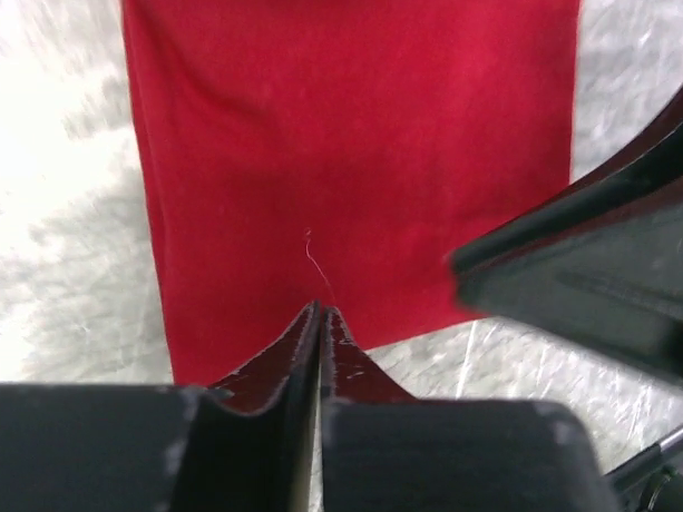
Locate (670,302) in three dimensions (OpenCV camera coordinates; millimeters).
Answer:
(100, 14, 131)

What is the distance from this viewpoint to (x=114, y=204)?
172 millimetres

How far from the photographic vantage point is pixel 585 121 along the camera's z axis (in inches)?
11.65

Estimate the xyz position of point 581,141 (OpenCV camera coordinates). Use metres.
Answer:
(0.163, -0.078, 0.297)

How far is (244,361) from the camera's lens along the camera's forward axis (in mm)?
197

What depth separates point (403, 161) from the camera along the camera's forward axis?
8.64 inches

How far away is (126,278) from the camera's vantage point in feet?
0.58

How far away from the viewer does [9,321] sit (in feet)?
0.53

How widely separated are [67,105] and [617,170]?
200 millimetres

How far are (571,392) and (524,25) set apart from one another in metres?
0.26

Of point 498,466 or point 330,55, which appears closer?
point 498,466

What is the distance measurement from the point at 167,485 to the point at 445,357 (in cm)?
25.1

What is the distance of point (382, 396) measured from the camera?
7.7cm

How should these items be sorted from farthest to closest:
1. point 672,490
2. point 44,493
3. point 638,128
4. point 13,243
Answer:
1. point 672,490
2. point 638,128
3. point 13,243
4. point 44,493

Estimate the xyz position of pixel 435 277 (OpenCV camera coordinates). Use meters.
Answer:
(0.051, 0.012, 0.239)

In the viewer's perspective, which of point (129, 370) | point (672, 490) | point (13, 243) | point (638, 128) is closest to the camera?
point (13, 243)

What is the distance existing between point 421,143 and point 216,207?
0.11 metres

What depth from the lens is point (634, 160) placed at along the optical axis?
15.0cm

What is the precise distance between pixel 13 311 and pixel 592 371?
378 mm

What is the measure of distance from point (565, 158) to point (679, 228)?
0.521 ft

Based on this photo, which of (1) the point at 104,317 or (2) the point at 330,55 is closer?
(1) the point at 104,317

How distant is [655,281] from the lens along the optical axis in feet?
0.44
